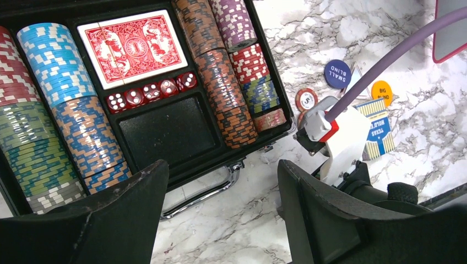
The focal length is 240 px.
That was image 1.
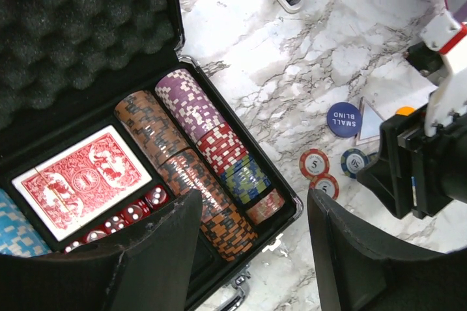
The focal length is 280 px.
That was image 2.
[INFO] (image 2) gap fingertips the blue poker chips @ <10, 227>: 207 millimetres.
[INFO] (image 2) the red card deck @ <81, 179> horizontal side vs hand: Left.
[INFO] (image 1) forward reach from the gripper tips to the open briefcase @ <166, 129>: 100 millimetres.
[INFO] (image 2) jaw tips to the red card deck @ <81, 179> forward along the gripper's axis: 67 millimetres.
